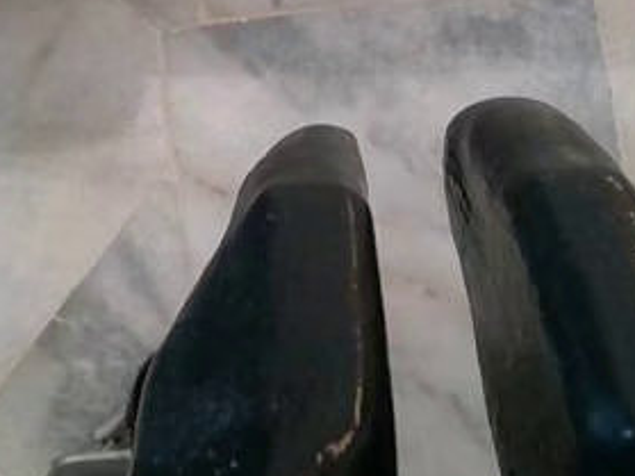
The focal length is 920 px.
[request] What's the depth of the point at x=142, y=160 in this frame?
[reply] about 63.1 cm
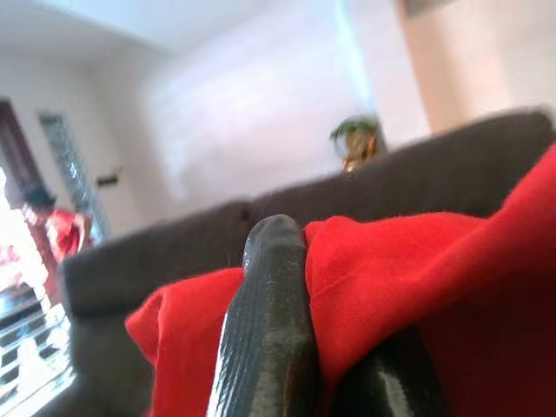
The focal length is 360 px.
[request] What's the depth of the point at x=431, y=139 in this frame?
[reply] about 76.4 cm
